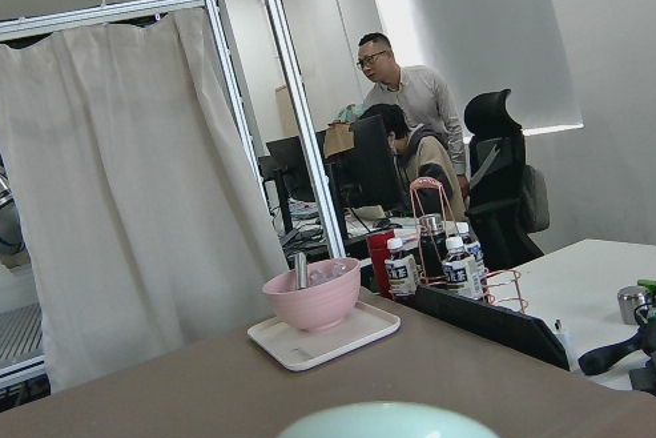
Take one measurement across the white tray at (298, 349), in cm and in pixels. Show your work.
Actual span ≈ 26.4 cm
Edges: (262, 348), (399, 324)
Span in the image = √((399 − 262)² + (348 − 324)²) = 139 px
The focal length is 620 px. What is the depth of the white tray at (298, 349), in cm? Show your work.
Depth = focal length × actual span ÷ span in the image = 620 × 26.4 ÷ 139 = 117.8 cm
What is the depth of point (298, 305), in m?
1.133
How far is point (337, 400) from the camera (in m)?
0.864
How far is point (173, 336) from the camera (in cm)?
181.2
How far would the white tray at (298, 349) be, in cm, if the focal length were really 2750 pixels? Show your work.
Depth = focal length × actual span ÷ span in the image = 2750 × 26.4 ÷ 139 = 522.3 cm
